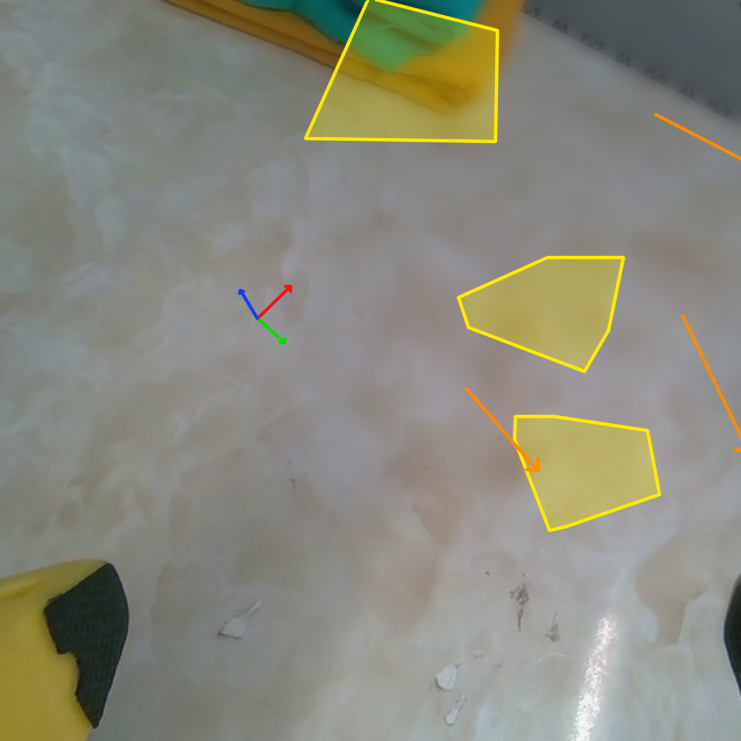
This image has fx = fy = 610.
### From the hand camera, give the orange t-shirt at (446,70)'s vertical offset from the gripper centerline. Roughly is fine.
up 3 inches

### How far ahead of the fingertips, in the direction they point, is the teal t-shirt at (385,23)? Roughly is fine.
12 inches

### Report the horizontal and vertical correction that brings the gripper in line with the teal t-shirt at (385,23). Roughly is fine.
left 1 inch / up 4 inches

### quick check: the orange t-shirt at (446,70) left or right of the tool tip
right

